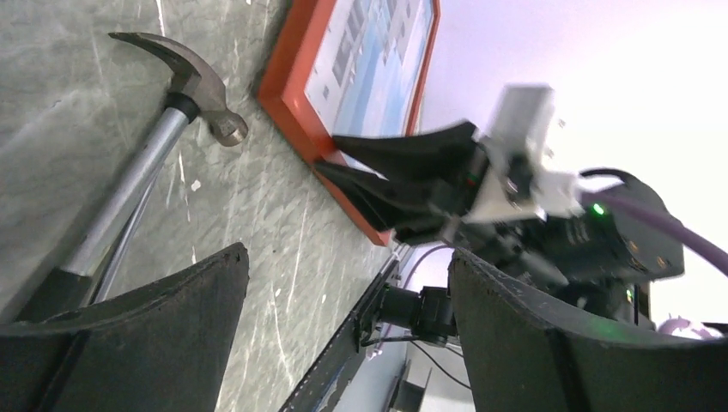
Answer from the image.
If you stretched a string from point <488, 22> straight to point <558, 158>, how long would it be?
about 61.3 centimeters

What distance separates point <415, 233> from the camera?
about 28.1 centimeters

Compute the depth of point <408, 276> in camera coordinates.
about 84.2 centimeters

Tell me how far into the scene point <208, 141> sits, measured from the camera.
about 22.1 centimeters

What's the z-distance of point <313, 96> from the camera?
about 27.2 centimeters

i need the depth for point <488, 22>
about 68.8 centimeters

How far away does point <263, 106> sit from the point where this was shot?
about 26.4 centimeters

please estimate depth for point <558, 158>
about 18.6 centimeters

